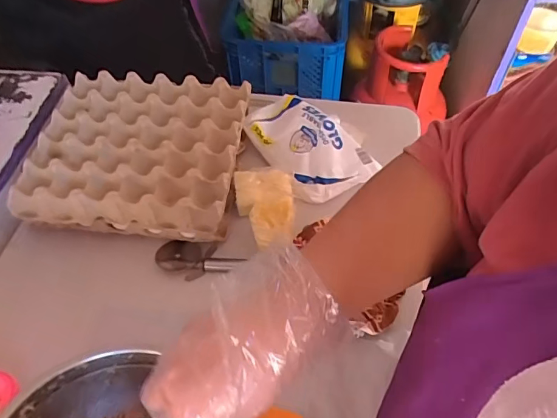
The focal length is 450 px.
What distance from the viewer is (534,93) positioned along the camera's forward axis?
0.878 ft

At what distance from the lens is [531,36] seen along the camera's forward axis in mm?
1060

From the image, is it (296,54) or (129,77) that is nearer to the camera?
(129,77)

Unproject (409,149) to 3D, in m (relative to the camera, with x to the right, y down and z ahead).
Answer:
(0.106, -0.049, 0.362)

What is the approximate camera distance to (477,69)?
1.295 meters

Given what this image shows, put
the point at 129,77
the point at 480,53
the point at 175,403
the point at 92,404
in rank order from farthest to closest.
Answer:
the point at 480,53 → the point at 129,77 → the point at 92,404 → the point at 175,403

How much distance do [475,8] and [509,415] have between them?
54.95 inches

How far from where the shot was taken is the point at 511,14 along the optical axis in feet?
3.714

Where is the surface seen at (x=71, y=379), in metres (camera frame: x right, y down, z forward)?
(-0.167, 0.138, 0.366)

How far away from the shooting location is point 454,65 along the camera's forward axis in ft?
4.275

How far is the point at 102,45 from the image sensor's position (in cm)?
107.2

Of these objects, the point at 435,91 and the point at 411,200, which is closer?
the point at 411,200

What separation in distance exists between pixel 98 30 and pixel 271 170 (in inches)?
25.09

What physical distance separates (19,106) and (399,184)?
680 millimetres

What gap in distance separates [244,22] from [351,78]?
15.68 inches

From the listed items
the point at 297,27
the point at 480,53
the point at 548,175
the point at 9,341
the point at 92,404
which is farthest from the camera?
the point at 297,27

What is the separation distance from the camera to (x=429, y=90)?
1314 mm

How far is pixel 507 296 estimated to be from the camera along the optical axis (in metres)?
0.216

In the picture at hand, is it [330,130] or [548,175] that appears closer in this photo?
[548,175]

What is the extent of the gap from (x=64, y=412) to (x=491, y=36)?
130.1cm

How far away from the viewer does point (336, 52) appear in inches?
49.42

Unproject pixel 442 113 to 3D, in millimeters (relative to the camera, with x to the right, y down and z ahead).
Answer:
(512, -297, 1385)

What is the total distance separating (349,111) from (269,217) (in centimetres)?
29.7
